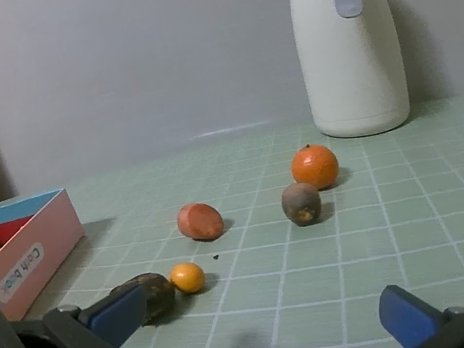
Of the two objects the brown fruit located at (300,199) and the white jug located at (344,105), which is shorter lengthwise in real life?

The brown fruit.

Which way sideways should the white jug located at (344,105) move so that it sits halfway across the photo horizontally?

Left.

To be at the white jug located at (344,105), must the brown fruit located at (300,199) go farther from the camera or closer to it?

Farther.

